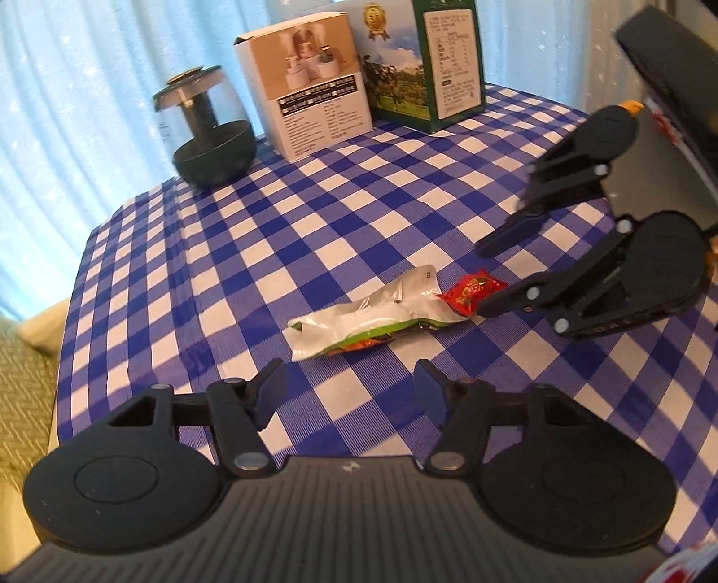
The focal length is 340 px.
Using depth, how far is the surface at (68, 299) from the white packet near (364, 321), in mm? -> ~903 millimetres
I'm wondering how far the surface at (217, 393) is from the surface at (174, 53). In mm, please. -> ~701 millimetres
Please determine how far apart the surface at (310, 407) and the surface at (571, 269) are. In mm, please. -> ~169 millimetres
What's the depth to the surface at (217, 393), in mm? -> ~88 millimetres
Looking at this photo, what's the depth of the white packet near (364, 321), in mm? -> ~210 millimetres
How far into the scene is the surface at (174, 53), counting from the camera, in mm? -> ~481 millimetres
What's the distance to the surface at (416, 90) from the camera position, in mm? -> ~376 millimetres
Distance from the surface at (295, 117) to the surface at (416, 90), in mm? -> ~160 millimetres
